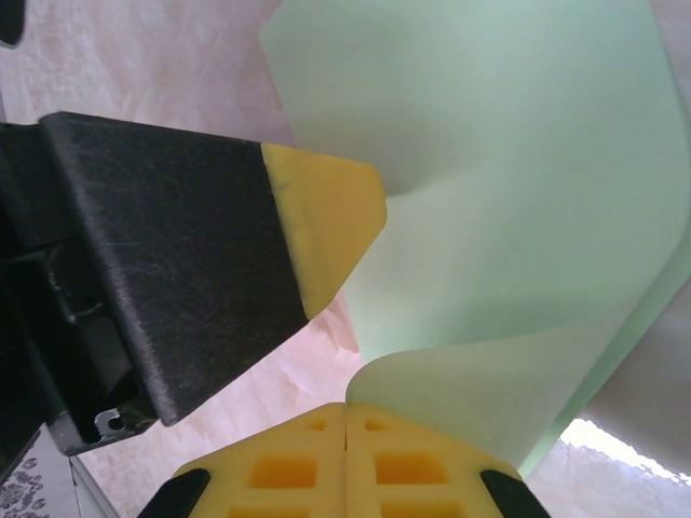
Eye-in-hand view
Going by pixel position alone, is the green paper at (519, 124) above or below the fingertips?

The green paper at (519, 124) appears above the fingertips in the camera image.

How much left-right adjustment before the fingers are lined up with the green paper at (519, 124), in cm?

The left-right offset of the green paper at (519, 124) with respect to the end effector is 3.8 centimeters right.

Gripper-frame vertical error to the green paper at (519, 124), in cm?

The gripper's vertical error to the green paper at (519, 124), expressed in its own frame, is 6.0 centimeters up.

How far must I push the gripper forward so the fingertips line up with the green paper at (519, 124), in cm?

Along the tool axis, the green paper at (519, 124) sits beyond the tool tip by 2.8 centimeters.

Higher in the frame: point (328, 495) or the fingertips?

In the frame, the fingertips appear higher than point (328, 495).

